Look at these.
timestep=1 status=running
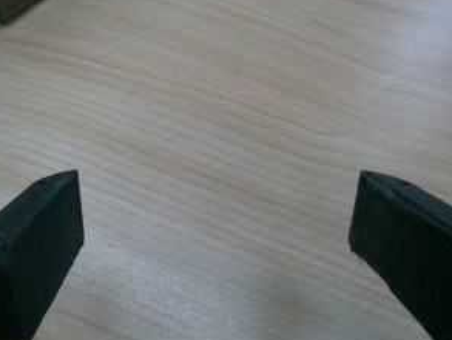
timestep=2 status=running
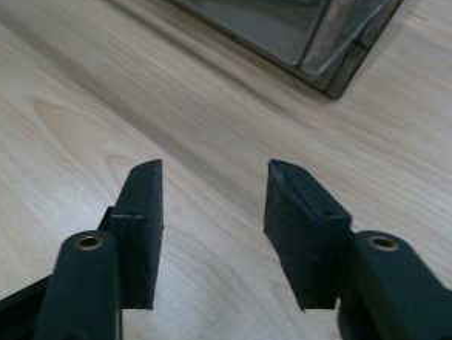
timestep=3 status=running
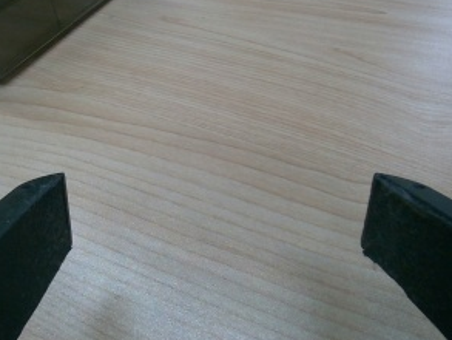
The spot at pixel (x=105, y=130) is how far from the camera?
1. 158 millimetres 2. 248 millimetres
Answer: 1
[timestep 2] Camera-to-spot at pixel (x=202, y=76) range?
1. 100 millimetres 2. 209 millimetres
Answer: 2
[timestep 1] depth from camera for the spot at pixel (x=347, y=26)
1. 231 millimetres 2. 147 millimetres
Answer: 1
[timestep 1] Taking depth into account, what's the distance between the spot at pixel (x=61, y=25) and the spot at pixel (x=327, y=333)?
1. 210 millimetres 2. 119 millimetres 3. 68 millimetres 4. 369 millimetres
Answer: 1
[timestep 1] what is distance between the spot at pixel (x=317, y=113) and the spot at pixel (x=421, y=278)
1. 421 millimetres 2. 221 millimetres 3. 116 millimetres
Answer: 3
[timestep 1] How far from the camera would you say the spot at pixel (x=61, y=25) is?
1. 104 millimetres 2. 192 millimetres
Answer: 2
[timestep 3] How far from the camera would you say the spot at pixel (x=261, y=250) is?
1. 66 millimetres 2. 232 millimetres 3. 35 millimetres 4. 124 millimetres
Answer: 4
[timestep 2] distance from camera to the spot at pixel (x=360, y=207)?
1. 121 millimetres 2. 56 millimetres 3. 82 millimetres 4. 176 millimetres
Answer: 4
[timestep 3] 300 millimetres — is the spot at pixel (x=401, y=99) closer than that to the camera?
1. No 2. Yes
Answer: 2
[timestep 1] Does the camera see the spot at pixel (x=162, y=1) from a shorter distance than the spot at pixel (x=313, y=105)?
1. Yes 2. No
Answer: 2
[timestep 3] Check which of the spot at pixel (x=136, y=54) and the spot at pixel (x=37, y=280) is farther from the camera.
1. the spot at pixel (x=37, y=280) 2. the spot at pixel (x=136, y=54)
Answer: 2
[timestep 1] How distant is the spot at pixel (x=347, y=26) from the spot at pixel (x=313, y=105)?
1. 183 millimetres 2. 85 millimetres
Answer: 2
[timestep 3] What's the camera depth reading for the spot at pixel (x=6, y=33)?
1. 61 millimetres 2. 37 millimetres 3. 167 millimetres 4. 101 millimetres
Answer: 3
